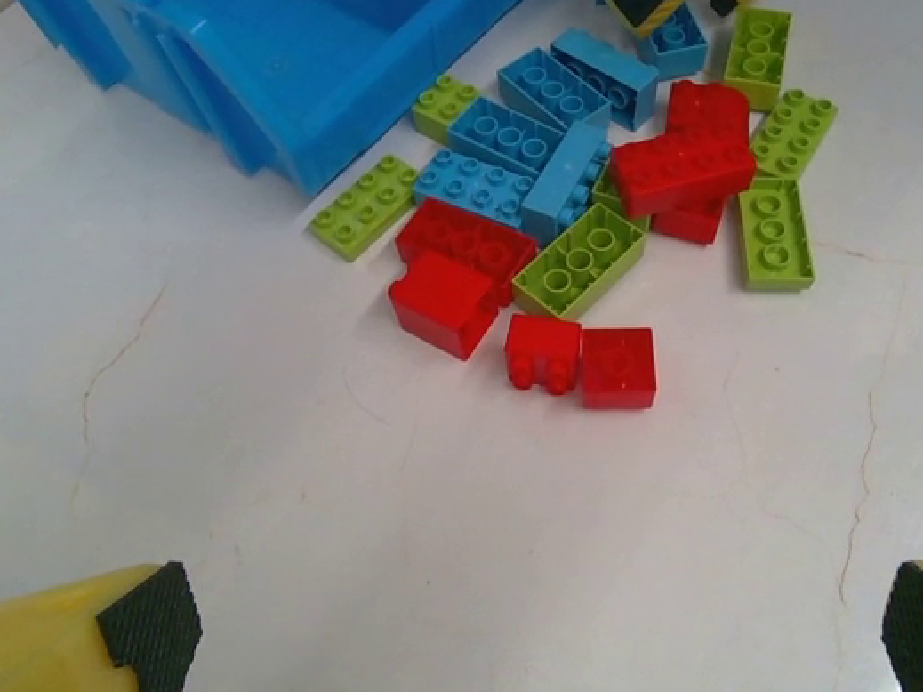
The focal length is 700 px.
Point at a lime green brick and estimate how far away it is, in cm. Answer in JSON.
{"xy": [600, 246], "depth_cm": 35.3}
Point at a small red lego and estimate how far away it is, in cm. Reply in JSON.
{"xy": [545, 344], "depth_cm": 30.6}
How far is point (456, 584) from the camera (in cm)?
29.0
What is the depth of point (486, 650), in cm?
27.7
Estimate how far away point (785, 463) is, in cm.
30.7
